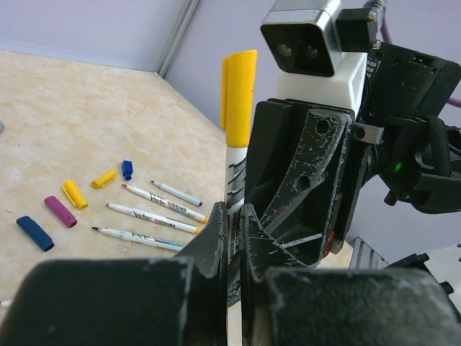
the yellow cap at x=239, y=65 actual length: 4.1 centimetres.
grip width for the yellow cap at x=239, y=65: 1.4 centimetres.
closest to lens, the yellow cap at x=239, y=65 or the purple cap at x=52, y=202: The yellow cap.
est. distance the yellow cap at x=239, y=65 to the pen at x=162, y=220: 30.2 centimetres.
